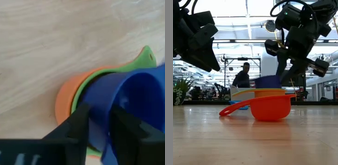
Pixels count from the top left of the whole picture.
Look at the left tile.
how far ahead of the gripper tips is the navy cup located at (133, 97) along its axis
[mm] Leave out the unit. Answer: 32
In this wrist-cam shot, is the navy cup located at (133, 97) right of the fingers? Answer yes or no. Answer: Yes
